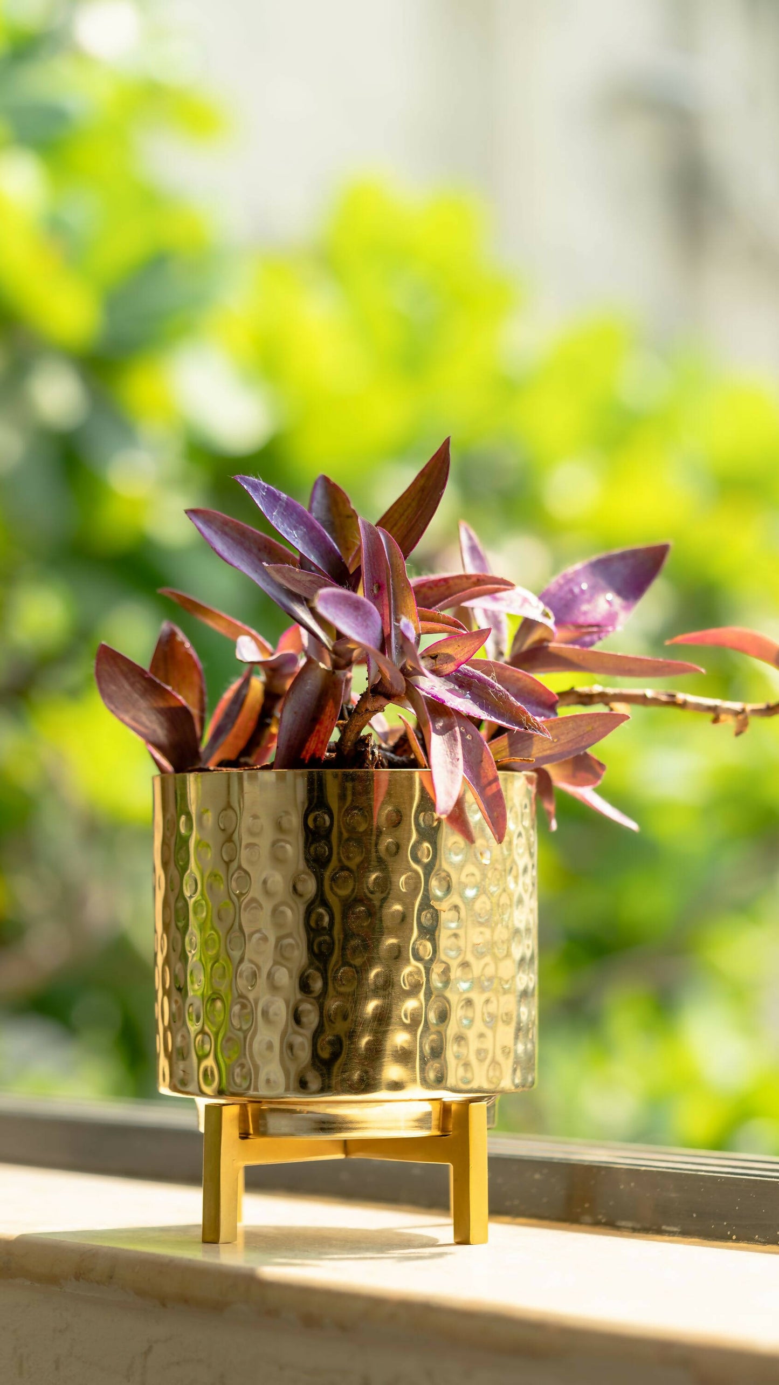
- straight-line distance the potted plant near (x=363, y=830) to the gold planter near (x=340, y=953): 0.044 meters
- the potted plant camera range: 0.711 meters
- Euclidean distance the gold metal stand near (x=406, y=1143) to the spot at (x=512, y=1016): 0.064 meters
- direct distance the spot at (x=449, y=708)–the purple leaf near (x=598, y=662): 0.090 meters
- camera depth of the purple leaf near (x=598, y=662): 0.761 meters
